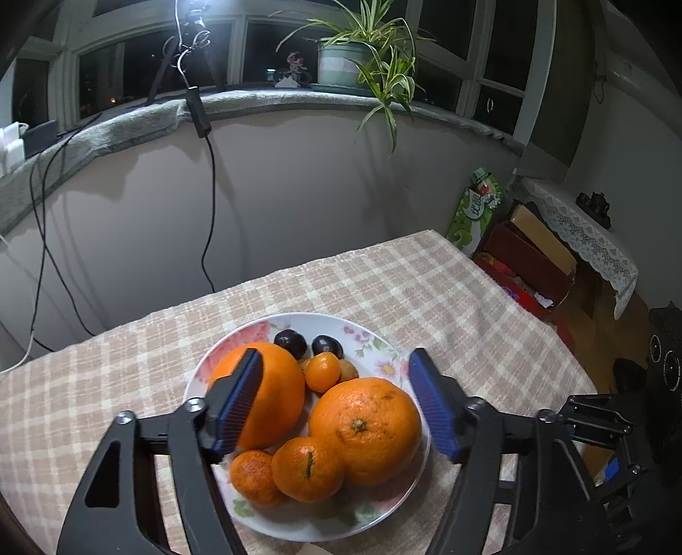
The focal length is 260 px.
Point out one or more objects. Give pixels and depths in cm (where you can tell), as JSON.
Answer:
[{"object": "potted plant", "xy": [354, 64]}, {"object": "flowered white plate", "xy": [367, 342], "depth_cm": 21.6}, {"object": "tiny kumquat", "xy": [323, 372], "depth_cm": 17.0}, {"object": "green package", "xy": [475, 209], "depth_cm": 68.5}]

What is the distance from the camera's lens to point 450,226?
78.1 centimetres

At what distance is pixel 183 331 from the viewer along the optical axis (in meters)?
0.23

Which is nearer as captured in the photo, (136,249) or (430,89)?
(136,249)

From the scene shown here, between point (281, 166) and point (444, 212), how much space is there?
54.1cm

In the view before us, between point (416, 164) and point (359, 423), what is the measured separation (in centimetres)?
55.3

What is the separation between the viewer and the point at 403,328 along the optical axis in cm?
26.9

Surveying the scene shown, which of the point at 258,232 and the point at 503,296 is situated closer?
the point at 503,296

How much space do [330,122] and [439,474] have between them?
18.26 inches

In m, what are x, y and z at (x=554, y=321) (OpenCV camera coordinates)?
(0.666, 0.114, 0.586)

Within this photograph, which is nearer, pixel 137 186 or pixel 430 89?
pixel 137 186

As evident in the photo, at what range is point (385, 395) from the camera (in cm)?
14.4

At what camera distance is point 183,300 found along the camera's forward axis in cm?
41.4

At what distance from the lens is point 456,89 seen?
1.35m

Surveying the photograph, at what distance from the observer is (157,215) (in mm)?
301

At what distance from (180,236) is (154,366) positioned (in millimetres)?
222

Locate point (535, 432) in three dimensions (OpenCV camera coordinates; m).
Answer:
(0.066, 0.049, 0.057)

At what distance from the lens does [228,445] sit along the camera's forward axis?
2.55 inches
